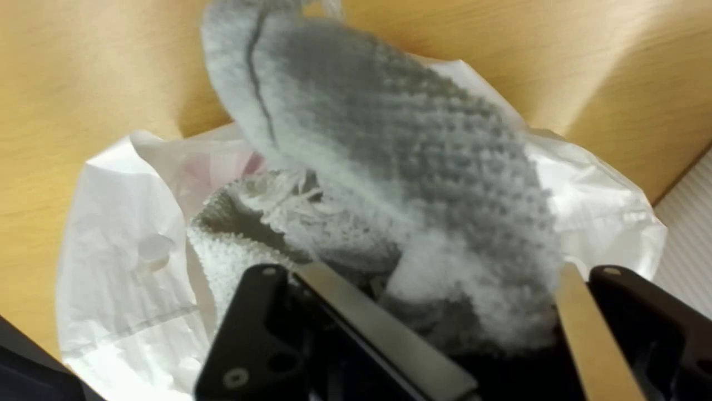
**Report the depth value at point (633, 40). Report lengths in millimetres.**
278

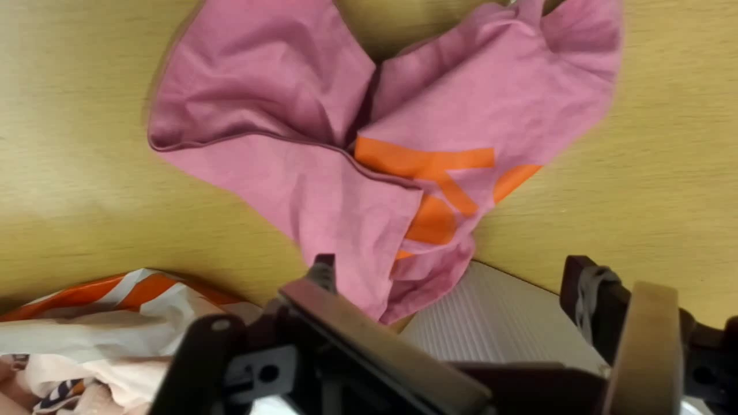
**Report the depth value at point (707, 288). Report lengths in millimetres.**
390

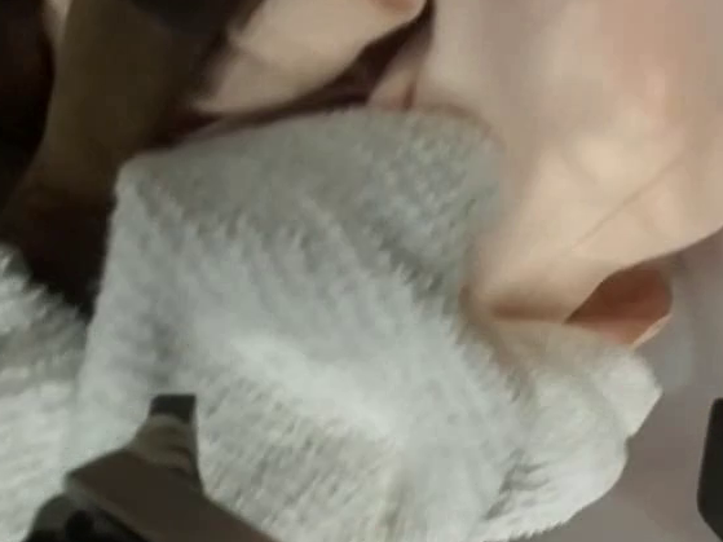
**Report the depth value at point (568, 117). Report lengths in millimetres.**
205

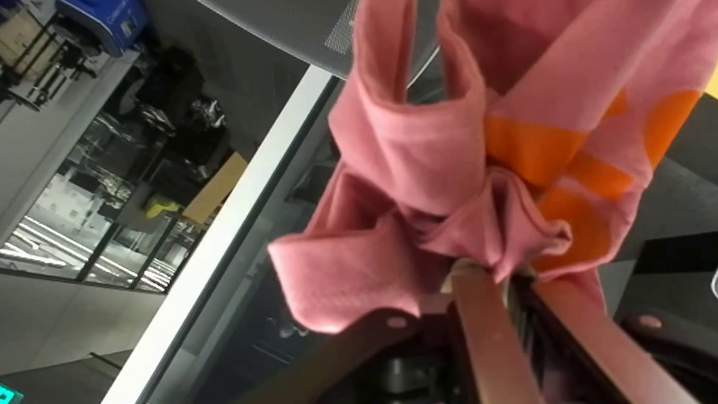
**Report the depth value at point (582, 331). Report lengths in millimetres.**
107

